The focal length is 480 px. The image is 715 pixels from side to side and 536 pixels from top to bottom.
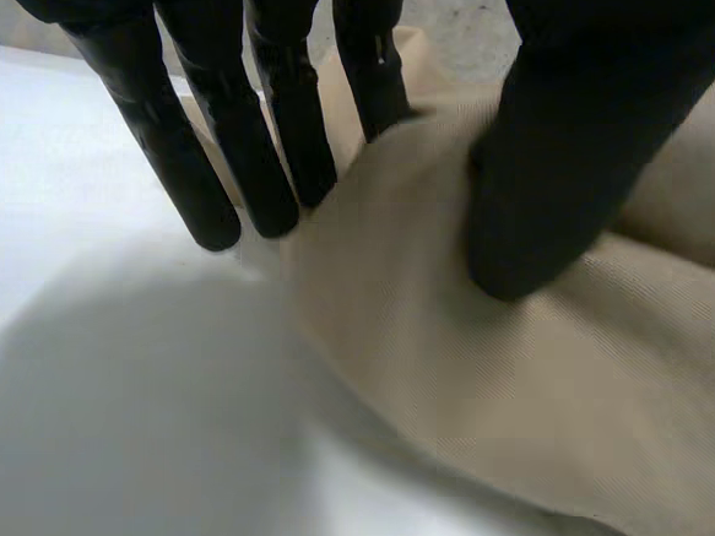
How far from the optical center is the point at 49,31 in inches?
25.27

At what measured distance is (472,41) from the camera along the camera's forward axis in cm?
69.7

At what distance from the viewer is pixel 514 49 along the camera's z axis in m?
0.709

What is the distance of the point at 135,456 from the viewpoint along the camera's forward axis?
214 mm

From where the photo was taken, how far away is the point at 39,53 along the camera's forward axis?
2.088ft

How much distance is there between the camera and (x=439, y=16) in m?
0.679

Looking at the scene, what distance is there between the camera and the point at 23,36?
63.8cm

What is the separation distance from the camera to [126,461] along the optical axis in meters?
0.212

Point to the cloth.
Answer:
[516,373]
